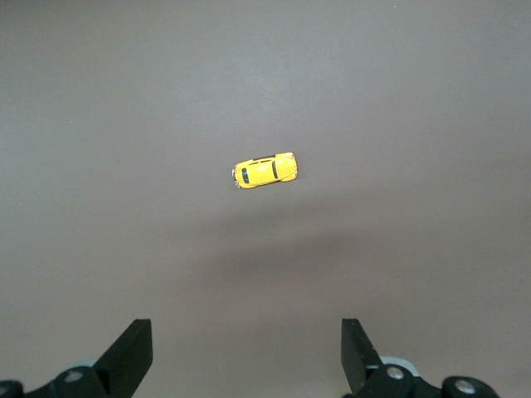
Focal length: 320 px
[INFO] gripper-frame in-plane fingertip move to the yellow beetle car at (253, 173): Left: 1 cm, then up: 8 cm.
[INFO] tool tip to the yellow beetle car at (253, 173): 39 cm.
